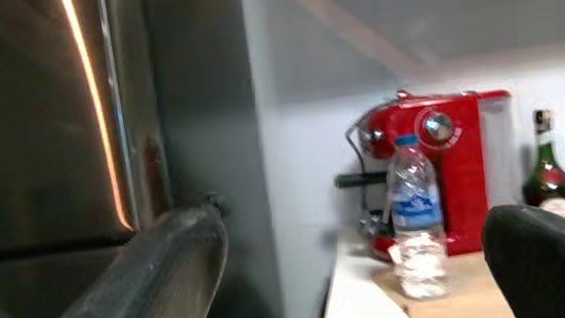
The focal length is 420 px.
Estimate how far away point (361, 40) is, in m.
0.898
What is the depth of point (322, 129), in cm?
91.6
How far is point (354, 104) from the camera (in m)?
0.909
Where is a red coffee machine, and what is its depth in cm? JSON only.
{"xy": [462, 130], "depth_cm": 67.5}
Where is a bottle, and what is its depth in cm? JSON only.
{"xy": [413, 192], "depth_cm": 51.5}
